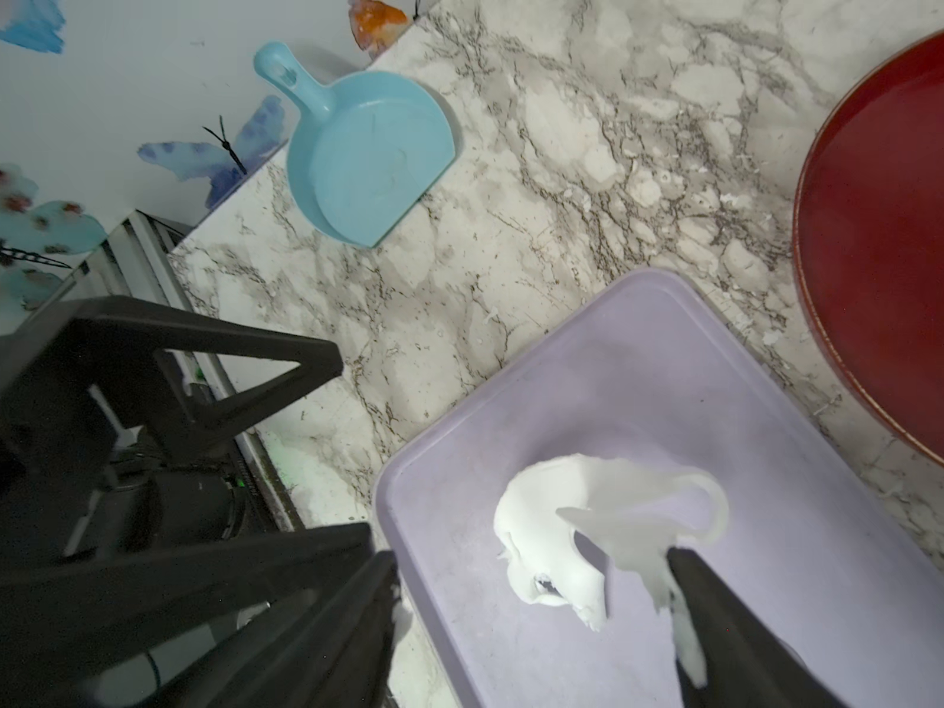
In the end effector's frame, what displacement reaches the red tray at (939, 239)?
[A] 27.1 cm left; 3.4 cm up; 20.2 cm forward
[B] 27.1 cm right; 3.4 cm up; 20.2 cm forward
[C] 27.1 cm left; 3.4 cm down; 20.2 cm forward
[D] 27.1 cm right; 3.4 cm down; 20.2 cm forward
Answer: [B]
